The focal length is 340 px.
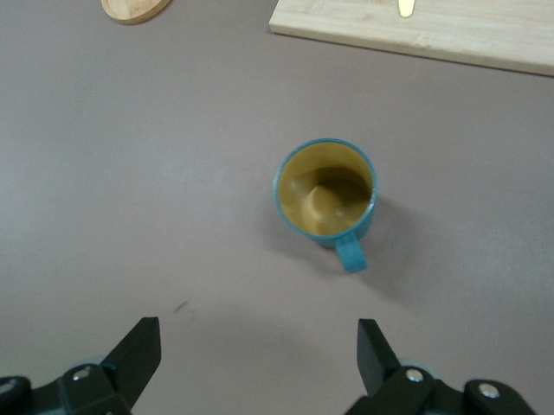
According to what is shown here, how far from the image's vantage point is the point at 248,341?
0.350 metres

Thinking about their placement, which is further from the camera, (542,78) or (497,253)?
(542,78)

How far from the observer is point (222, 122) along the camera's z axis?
0.423 metres

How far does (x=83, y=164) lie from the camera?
0.471 metres

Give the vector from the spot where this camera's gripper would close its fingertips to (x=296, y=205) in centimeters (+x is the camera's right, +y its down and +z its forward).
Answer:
(2.7, -6.8, 16.9)

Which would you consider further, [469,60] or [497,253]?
[469,60]

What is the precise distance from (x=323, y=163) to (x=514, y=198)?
0.600 ft

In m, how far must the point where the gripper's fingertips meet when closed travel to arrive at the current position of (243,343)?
0.204

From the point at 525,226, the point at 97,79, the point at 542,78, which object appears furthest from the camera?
the point at 97,79

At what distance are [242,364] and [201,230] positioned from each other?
0.155 meters

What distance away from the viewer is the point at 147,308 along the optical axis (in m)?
0.391

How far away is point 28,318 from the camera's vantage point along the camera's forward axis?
0.436 meters

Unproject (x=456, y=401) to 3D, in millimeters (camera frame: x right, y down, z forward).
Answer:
(52, 57, 99)

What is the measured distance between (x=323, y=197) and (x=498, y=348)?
21.0 cm

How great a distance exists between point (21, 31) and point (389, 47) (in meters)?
0.625

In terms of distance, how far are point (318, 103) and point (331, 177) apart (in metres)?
0.098

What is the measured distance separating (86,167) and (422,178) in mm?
436

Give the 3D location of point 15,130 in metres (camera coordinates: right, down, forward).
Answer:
(-0.420, -0.129, 0.528)

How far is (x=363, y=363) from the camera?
13.7 centimetres

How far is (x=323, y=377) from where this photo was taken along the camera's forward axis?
1.057 feet

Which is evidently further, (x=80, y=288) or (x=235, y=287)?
(x=80, y=288)

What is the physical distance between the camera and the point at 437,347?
0.990ft

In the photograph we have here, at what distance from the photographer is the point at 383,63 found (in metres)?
0.381

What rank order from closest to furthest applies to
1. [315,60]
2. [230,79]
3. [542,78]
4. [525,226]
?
[525,226]
[542,78]
[315,60]
[230,79]

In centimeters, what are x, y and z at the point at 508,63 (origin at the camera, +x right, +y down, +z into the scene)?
(23.0, -14.9, 33.4)

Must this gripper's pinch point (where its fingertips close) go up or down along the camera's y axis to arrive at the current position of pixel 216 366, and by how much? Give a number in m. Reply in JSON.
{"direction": "down", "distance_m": 0.102}

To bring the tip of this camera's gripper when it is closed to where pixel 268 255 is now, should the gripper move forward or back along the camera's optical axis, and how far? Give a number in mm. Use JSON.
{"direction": "forward", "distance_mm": 202}
